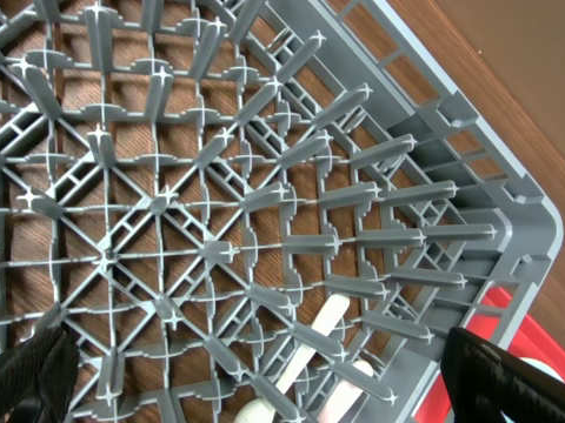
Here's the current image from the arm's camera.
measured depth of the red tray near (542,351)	17.8 in.
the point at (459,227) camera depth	13.9 in.
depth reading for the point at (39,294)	10.7 in.
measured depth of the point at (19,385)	2.8 in.
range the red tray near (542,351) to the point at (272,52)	17.6 in.
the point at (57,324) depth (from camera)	10.3 in.
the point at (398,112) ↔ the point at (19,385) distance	13.7 in.
